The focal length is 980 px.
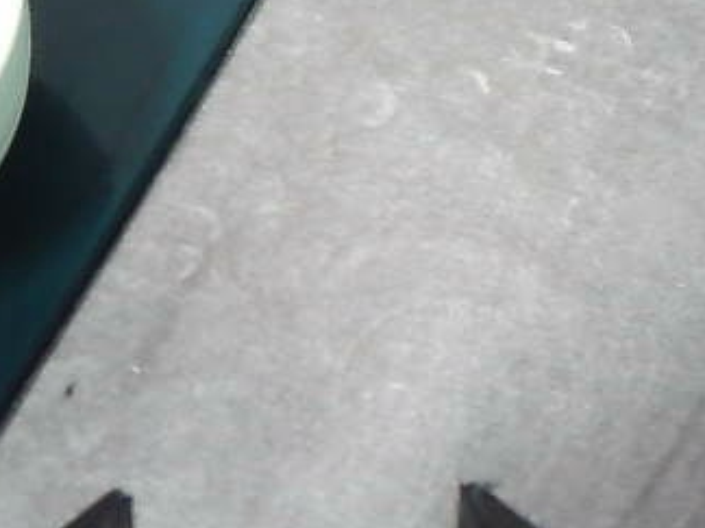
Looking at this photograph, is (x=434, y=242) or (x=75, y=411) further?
(x=434, y=242)

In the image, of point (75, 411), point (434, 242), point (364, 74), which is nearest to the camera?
point (75, 411)

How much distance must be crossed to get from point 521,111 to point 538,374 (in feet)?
0.258

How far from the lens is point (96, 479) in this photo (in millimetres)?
235

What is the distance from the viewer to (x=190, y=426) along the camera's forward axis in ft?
0.791

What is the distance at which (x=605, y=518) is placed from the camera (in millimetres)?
233

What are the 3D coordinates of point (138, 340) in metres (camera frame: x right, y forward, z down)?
(-0.055, 0.251, 0.020)

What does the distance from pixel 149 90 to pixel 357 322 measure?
93 millimetres

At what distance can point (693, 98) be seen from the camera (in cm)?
28.5

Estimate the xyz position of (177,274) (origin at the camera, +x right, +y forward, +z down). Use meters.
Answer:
(-0.047, 0.259, 0.003)

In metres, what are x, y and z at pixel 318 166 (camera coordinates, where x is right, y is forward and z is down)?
(-0.009, 0.275, -0.027)

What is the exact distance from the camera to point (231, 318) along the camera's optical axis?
0.254 metres

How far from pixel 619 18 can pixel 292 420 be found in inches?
6.10

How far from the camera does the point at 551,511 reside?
233mm

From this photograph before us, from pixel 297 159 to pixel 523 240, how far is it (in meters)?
0.066

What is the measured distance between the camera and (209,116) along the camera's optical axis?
0.282 metres

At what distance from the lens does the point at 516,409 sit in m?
0.244

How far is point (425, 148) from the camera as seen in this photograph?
0.910ft

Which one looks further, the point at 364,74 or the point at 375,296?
the point at 364,74

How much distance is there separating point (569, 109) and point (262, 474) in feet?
0.440

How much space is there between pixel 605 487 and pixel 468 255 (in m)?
0.068

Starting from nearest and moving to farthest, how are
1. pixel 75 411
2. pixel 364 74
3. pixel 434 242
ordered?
1. pixel 75 411
2. pixel 434 242
3. pixel 364 74

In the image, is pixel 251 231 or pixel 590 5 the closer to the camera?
pixel 251 231
